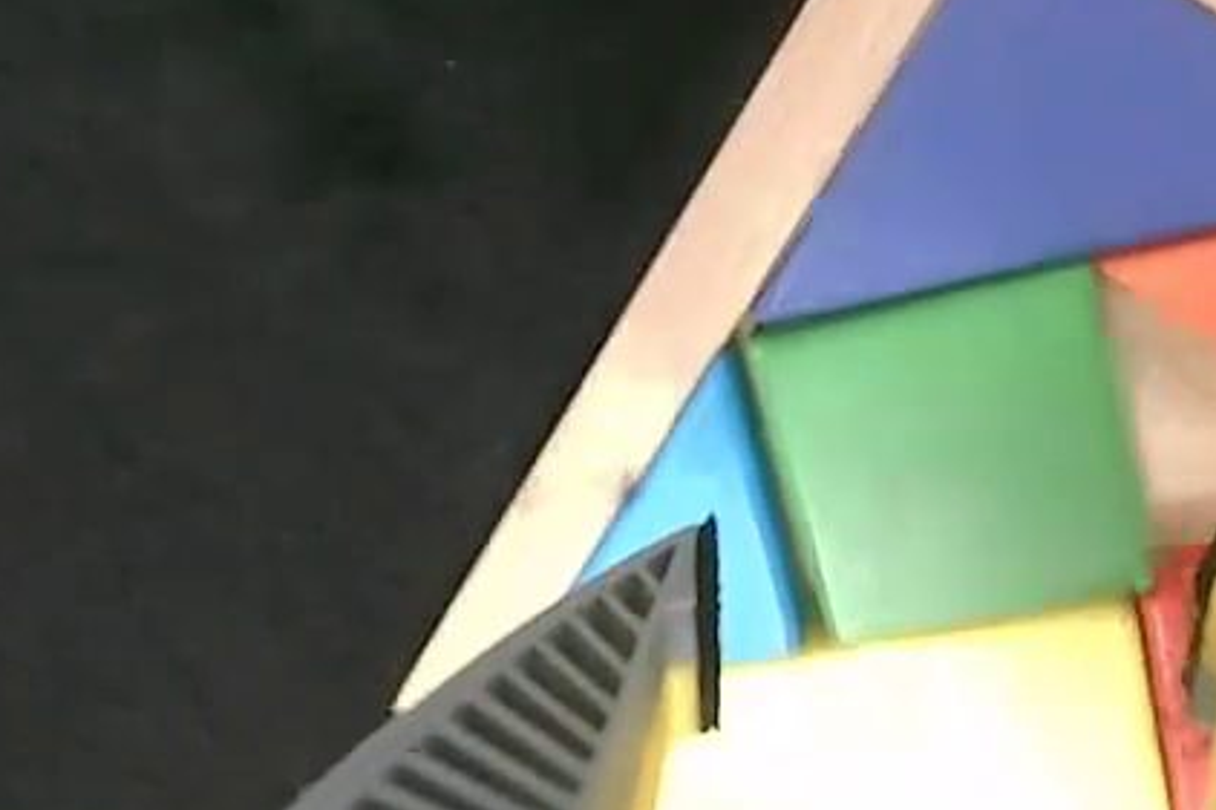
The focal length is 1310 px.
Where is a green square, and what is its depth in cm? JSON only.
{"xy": [949, 439], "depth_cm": 13.3}
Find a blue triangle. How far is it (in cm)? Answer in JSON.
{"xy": [1073, 110], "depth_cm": 12.1}
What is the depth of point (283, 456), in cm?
14.0
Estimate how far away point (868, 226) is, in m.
0.13
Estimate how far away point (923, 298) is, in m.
0.13
